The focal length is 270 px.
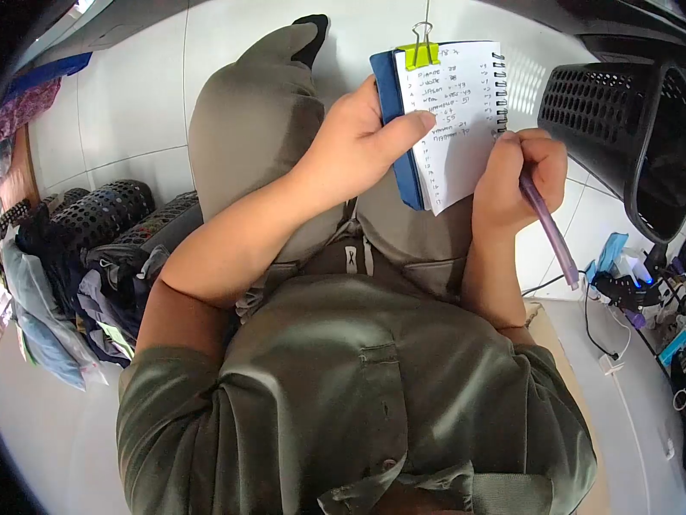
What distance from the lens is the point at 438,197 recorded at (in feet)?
0.654

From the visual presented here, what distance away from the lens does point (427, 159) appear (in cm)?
18.0

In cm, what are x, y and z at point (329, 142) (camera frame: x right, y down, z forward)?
(-1.0, -7.6, 16.3)

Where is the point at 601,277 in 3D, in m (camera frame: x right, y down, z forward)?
(1.036, 0.072, 0.674)

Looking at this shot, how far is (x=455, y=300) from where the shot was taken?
12.23 inches

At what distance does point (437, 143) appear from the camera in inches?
6.84

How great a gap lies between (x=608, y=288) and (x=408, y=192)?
1138 millimetres

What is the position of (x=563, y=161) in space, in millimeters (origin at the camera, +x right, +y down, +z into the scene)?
(144, -67, 121)

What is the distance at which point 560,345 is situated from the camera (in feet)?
2.114

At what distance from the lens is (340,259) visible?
0.967 ft

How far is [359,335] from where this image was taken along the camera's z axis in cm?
19.3

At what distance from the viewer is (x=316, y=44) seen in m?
0.409

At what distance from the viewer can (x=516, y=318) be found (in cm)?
26.3
